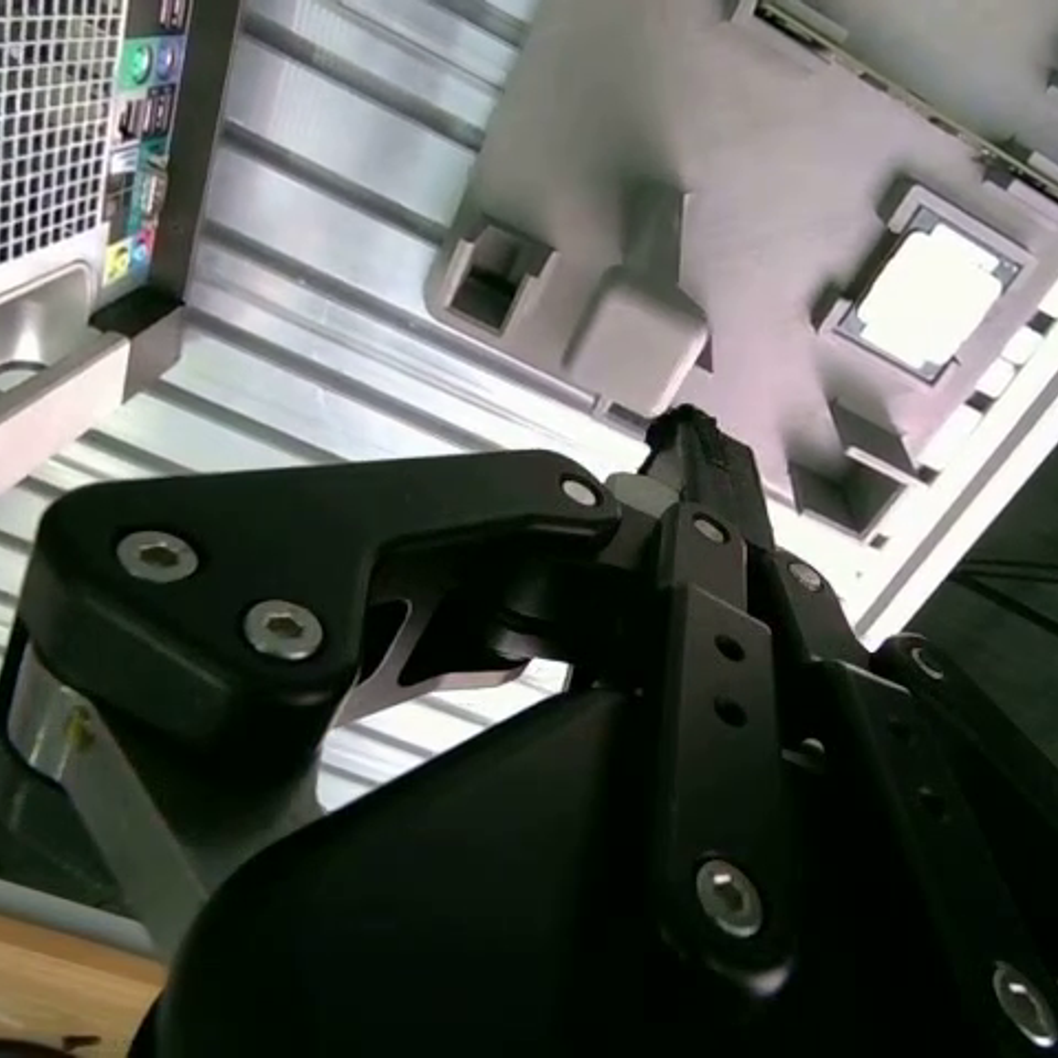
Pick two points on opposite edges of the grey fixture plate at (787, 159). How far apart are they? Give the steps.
Real span ≈ 21.8 cm
Edge pixels: (527, 41), (1039, 304)
Span in the image = √((1039 − 527)² + (304 − 41)²) = 576 px
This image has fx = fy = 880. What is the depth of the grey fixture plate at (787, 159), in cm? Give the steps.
Depth = focal length × real span ÷ span in the image = 880 × 21.8 ÷ 576 = 33.3 cm
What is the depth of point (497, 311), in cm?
32.8
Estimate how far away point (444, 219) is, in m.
0.343
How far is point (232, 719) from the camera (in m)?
0.070
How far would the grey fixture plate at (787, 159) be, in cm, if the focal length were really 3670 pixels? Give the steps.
Depth = focal length × real span ÷ span in the image = 3670 × 21.8 ÷ 576 = 138.9 cm
